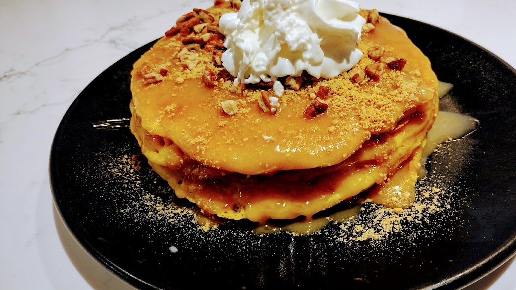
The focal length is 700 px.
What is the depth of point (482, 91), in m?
0.431
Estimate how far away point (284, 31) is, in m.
0.379
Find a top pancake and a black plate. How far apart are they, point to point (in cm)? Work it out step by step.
Top pancake: at (289, 125), depth: about 35.8 cm
Black plate: at (316, 262), depth: about 33.5 cm
Gap in the image plane: about 6.7 cm
Depth gap = 35.8 - 33.5 = 2.3 cm
Distance = sqrt(gap in the image plane^2 + depth gap^2) = sqrt(6.7^2 + 2.3^2) = 7.1 cm
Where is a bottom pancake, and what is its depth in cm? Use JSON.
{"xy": [298, 184], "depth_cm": 36.4}
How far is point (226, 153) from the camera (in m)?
0.348
